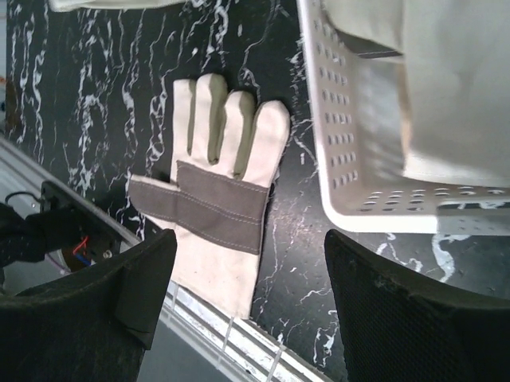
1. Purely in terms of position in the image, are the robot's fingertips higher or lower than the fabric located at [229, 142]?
Lower
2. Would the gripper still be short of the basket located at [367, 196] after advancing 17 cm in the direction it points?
No
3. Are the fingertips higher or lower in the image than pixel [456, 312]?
Higher
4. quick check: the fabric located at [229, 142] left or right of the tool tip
Left
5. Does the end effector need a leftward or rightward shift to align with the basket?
Right
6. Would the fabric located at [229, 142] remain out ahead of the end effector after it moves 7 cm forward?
Yes
